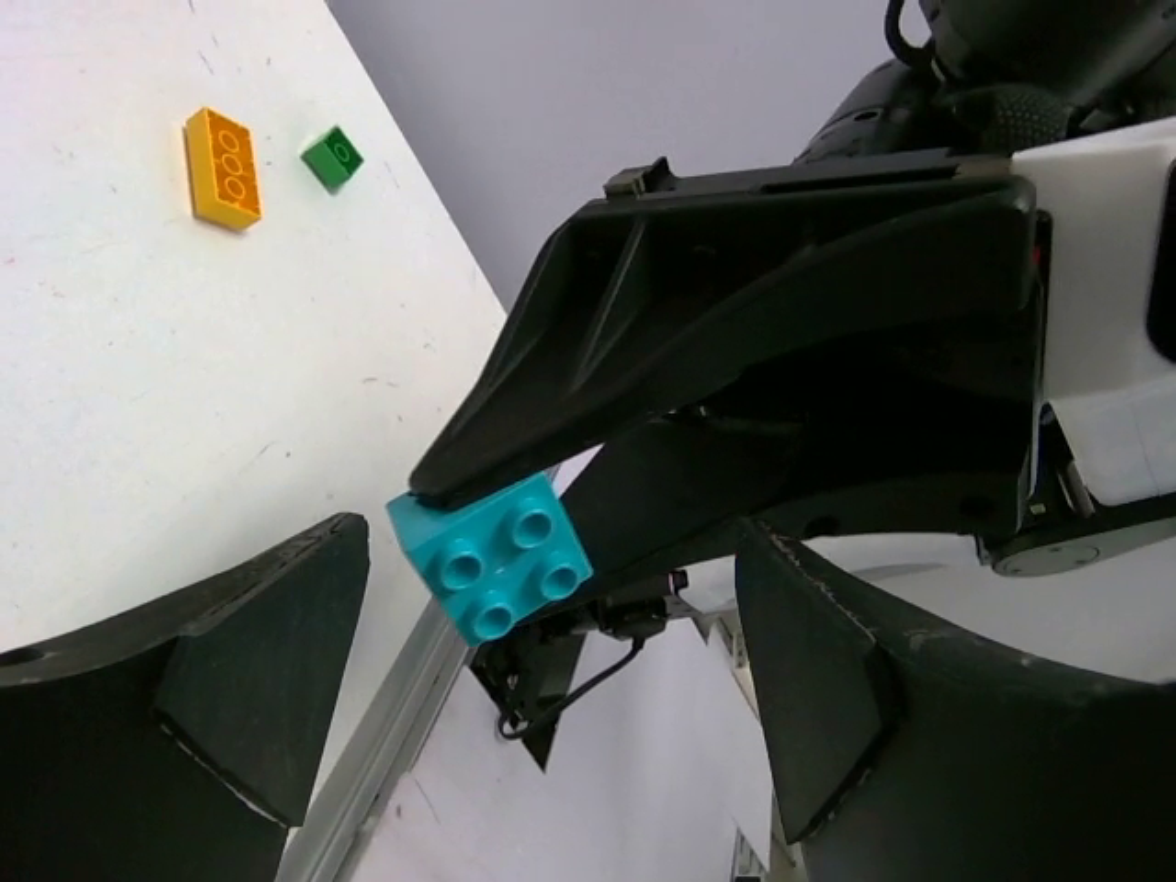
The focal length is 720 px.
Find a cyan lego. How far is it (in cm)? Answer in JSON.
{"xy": [497, 559], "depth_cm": 14.5}
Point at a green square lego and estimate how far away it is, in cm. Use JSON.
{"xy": [333, 157], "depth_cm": 52.4}
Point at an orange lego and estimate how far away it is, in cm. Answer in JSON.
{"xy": [223, 169], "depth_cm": 43.1}
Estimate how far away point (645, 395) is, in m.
0.139
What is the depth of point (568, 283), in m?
0.171
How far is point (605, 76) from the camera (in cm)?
65.3
